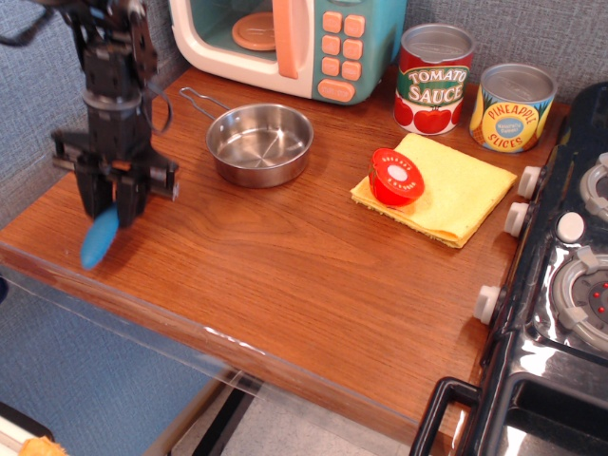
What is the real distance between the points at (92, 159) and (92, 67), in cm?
8.0
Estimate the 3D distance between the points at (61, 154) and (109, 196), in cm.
5.2
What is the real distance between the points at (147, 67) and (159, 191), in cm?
9.3
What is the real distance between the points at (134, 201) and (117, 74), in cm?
10.0
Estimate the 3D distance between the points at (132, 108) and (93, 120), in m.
0.032
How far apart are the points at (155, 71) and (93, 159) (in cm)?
8.4
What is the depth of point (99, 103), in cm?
39.8
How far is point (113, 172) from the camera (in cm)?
44.6
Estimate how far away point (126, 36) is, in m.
0.411
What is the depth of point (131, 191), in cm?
44.0
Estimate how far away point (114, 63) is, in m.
0.385
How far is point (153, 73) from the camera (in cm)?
42.1
